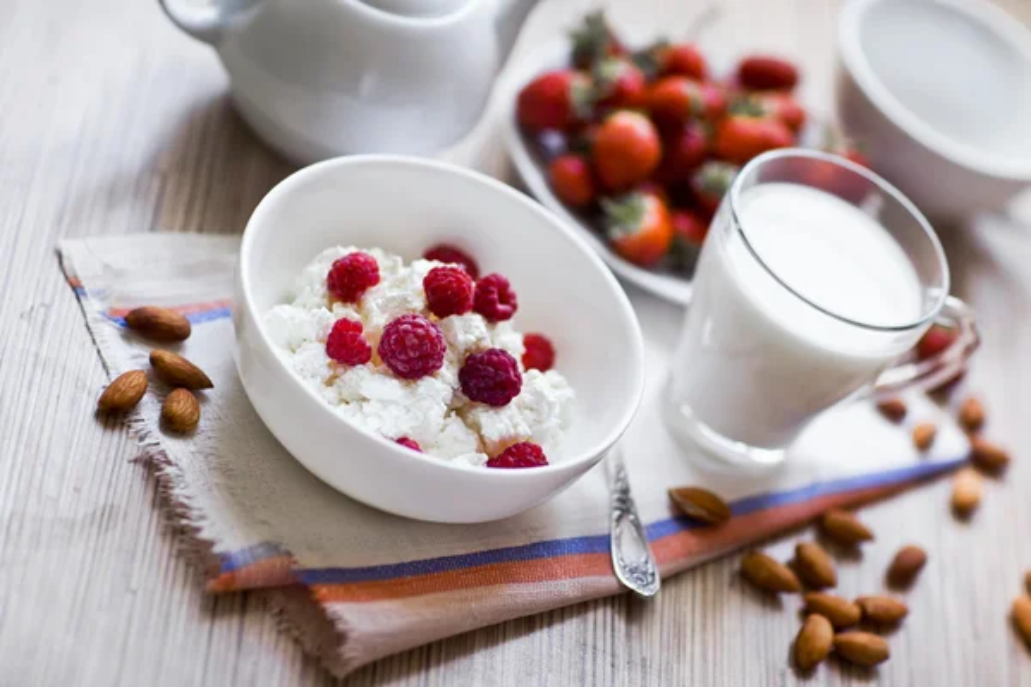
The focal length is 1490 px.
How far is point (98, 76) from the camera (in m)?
0.57
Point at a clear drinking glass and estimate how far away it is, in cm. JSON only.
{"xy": [808, 304], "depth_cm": 50.1}
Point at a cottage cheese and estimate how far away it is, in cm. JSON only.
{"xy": [423, 395], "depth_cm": 46.3}
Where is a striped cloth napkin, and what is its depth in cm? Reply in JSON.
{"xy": [432, 564], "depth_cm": 46.7}
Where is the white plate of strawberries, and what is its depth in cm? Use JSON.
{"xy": [646, 141], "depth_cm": 62.3}
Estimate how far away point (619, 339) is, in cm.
50.5
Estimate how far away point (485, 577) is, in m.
0.47
